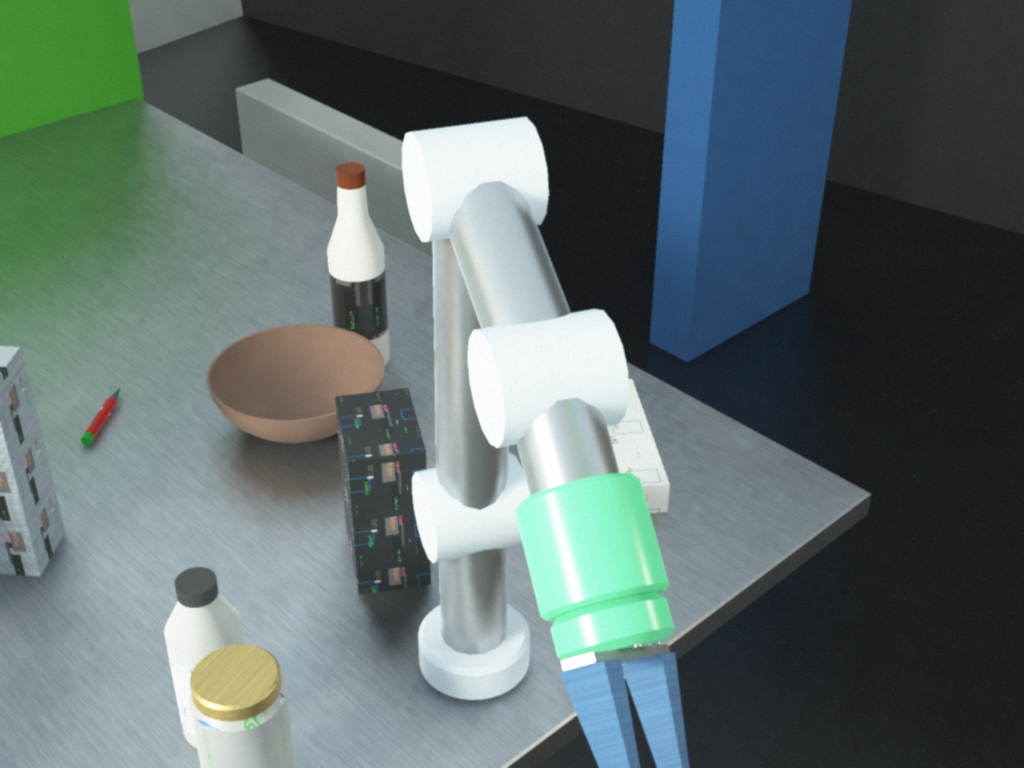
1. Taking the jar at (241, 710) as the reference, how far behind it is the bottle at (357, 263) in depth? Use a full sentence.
With the jar at (241, 710) set to zero depth, the bottle at (357, 263) sits at 0.50 m.
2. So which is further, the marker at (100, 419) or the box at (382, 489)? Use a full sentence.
Comparing how far the marker at (100, 419) and the box at (382, 489) are from the camera, the farther is the marker.
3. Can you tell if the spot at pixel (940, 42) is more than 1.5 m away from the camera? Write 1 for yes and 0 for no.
1
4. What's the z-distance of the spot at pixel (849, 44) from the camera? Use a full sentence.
Measured from the camera, the spot at pixel (849, 44) is 3.33 m away.
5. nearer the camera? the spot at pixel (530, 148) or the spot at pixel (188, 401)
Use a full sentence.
In the depth comparison of the spot at pixel (530, 148) and the spot at pixel (188, 401), the closer one is the spot at pixel (530, 148).
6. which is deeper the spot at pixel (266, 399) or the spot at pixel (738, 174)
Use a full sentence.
Measured from the camera, the farther of the spot at pixel (266, 399) and the spot at pixel (738, 174) is the spot at pixel (738, 174).
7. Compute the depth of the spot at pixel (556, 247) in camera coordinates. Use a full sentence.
Along the camera's viewing axis, the spot at pixel (556, 247) is 3.21 m out.
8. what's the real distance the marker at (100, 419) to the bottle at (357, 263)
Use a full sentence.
The estimated distance from the bottle at (357, 263) to the marker at (100, 419) is 0.31 m.
